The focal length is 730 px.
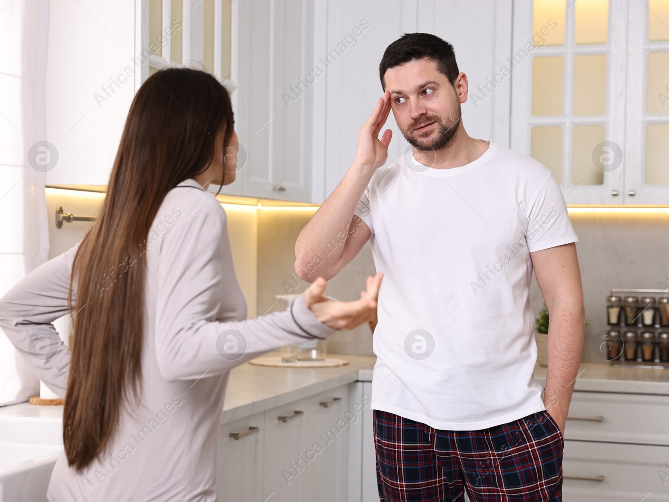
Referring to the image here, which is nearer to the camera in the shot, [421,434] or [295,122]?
[421,434]

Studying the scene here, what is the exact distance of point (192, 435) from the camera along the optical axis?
95 centimetres

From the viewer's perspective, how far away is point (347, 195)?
1.47 metres

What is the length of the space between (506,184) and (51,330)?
893 mm

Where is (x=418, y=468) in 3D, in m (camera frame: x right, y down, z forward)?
(0.16, 0.42, 1.42)

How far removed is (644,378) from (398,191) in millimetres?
1454

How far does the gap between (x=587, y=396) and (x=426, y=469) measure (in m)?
1.24

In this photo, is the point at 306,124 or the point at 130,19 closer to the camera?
the point at 130,19

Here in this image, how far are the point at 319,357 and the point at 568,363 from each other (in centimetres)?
146

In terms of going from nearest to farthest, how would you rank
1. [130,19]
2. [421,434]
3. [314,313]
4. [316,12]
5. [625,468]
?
1. [314,313]
2. [421,434]
3. [130,19]
4. [625,468]
5. [316,12]

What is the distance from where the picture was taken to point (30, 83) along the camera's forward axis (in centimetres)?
186

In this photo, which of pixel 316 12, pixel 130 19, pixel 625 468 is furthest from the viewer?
pixel 316 12

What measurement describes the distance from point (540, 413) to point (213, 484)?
70 centimetres

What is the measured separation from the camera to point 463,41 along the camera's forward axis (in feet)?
8.93

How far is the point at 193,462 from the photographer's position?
94 centimetres

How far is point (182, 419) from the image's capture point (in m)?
0.94

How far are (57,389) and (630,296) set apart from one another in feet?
7.76

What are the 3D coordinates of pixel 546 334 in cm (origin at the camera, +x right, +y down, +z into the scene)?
(79, 31, 271)

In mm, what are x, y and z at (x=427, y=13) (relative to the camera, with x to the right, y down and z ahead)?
(350, -897, 2756)

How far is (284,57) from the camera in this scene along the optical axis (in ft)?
8.63

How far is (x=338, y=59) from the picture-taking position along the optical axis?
9.34 ft

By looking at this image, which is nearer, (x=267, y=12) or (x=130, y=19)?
(x=130, y=19)

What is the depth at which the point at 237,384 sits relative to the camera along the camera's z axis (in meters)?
2.24
